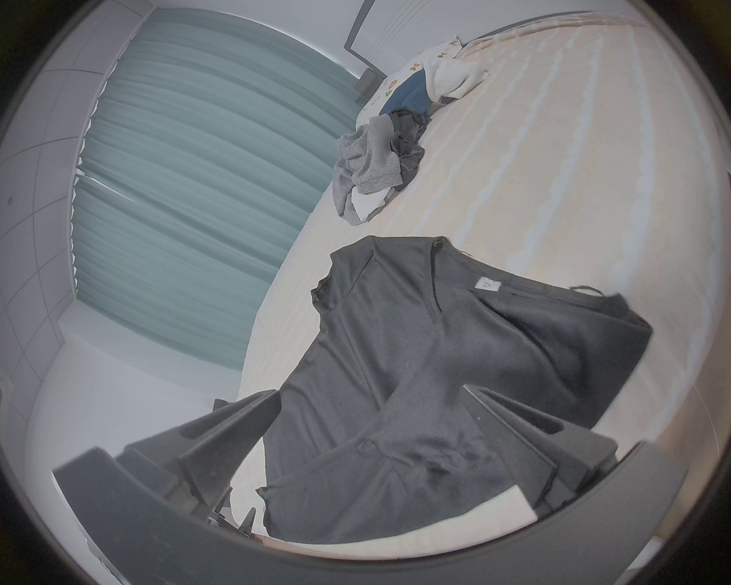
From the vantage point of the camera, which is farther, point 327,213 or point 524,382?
point 327,213

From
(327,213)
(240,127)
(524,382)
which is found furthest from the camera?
(240,127)

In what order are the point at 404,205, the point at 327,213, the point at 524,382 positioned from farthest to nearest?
the point at 327,213, the point at 404,205, the point at 524,382

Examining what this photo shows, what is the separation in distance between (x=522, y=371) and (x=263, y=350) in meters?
0.881

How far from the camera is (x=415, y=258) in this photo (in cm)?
23.6

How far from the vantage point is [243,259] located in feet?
5.028

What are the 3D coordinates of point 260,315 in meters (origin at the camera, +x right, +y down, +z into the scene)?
(-0.727, 0.162, 1.265)

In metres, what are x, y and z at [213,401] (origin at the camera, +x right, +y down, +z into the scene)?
(-1.772, 1.270, 1.771)

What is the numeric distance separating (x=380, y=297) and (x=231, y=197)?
5.336ft

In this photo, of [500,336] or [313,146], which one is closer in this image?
[500,336]

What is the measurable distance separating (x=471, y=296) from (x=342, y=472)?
239 millimetres

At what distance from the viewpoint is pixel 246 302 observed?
175.4 cm

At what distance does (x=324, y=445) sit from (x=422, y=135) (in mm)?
626

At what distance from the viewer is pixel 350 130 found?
1.261 meters

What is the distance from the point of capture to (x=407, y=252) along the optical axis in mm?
251

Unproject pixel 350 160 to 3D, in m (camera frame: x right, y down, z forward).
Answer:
(-0.032, -0.282, 0.376)

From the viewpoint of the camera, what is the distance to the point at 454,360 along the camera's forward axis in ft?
0.483

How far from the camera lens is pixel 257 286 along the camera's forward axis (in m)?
1.695

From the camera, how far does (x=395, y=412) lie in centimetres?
16.9

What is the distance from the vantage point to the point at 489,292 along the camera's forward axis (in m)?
0.140

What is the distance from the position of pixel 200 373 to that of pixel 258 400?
9.146ft

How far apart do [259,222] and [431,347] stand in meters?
1.667
